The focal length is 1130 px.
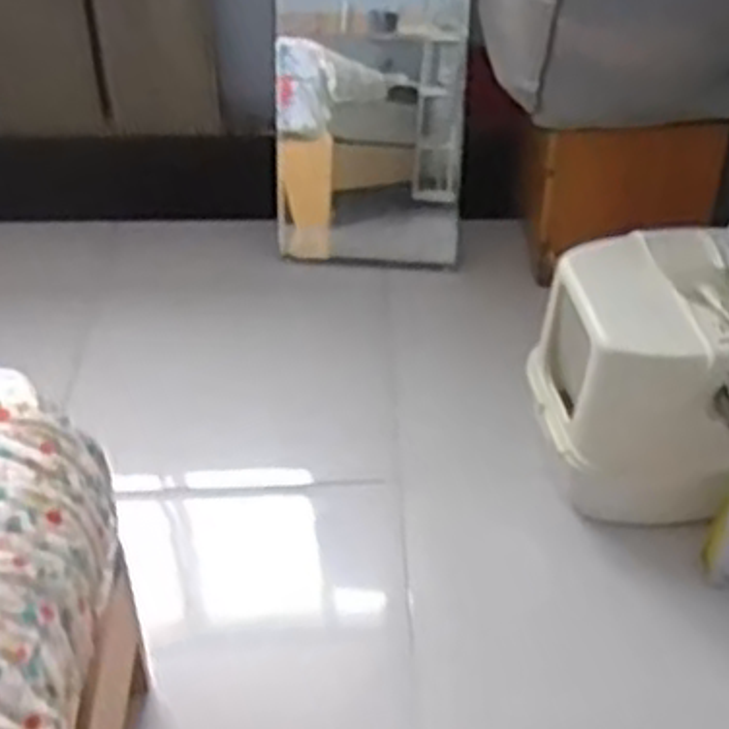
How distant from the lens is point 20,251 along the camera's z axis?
259.4cm

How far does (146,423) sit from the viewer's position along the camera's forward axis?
251.5 centimetres

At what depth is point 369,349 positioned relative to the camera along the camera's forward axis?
2.514m

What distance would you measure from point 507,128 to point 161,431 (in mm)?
992

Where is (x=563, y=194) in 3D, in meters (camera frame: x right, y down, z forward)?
(0.429, -0.363, 2.385)

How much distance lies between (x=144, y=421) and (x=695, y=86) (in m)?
1.344

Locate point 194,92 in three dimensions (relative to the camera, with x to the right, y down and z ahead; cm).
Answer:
(-37.1, -61.3, 261.5)

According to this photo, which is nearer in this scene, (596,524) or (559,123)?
(596,524)

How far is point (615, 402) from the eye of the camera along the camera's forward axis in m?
1.770

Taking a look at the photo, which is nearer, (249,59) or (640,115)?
(640,115)

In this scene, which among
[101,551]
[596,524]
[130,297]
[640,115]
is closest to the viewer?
[101,551]

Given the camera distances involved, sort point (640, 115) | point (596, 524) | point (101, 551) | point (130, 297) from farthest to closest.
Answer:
point (130, 297) → point (640, 115) → point (596, 524) → point (101, 551)

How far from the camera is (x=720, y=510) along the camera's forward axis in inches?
70.28

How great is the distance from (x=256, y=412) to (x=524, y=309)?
64.5cm

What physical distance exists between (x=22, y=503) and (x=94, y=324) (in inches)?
51.62

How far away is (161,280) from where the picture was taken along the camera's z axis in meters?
2.530

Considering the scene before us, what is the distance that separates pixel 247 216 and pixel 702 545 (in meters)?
1.317

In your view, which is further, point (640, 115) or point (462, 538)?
point (640, 115)

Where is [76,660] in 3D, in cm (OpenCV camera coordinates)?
(-28.4, 29.8, 118.9)

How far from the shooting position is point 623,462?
179.7cm

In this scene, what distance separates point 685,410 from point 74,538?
93.3cm

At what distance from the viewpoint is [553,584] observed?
1.854 meters

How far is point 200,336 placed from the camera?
8.277 ft
